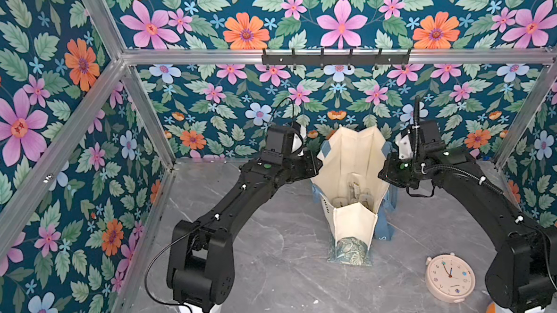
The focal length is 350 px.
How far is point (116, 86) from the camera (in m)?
0.97
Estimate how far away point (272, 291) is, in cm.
93.2
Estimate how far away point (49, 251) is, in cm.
74.1
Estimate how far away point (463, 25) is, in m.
0.89
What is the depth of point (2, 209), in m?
0.62
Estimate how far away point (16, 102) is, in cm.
65.3
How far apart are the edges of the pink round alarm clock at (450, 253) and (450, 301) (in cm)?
13.3
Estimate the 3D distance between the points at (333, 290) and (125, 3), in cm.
89.9
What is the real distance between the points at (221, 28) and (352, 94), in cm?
41.4
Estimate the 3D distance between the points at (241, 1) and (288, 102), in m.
0.32
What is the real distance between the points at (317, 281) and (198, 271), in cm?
45.0
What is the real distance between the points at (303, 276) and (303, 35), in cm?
65.4
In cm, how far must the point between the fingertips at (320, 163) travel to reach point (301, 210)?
21.2
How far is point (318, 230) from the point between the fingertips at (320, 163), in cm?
22.2
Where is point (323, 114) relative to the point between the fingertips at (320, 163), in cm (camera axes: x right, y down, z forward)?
1.1, -17.3, 17.7
